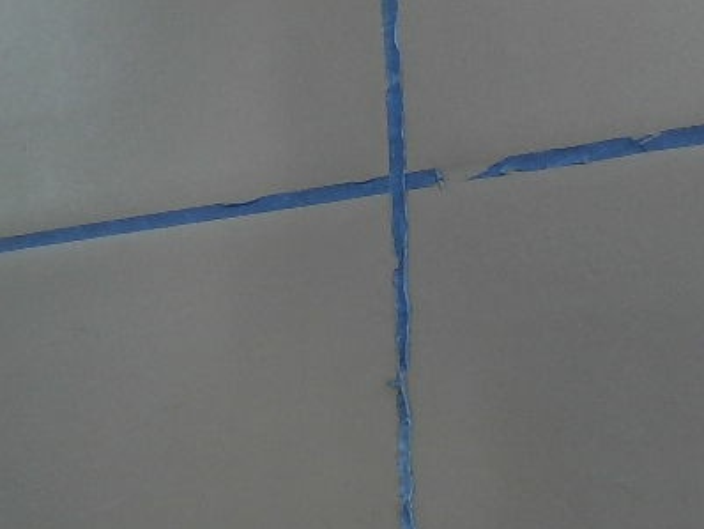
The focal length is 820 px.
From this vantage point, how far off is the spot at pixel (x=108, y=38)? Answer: 0.559 m.
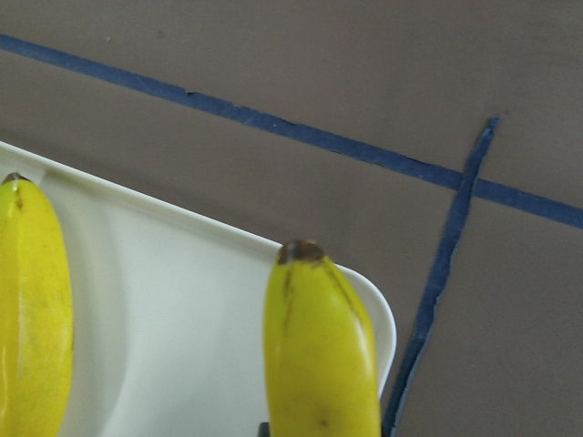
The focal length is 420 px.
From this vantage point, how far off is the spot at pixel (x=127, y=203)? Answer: 0.249 m.
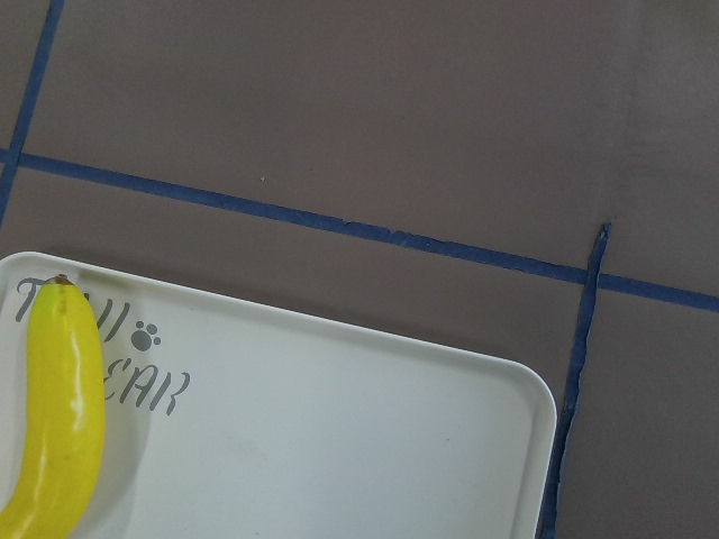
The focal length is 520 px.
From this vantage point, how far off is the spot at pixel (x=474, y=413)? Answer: 0.335 m.
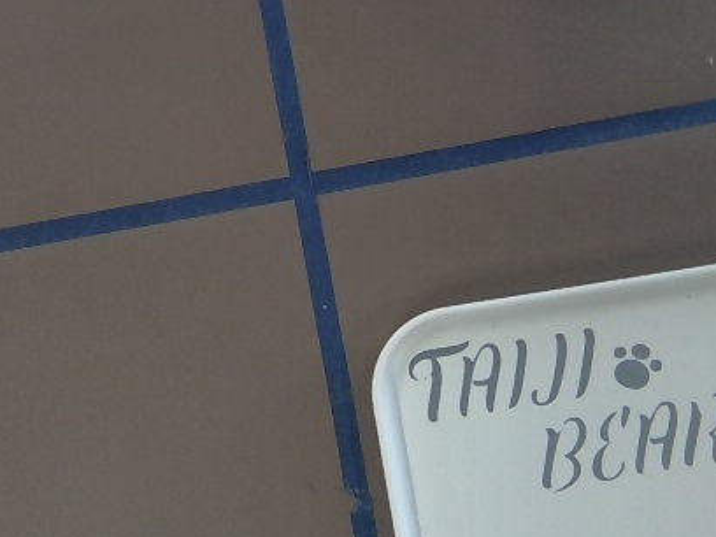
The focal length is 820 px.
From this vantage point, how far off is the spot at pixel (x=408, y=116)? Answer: 0.348 m.
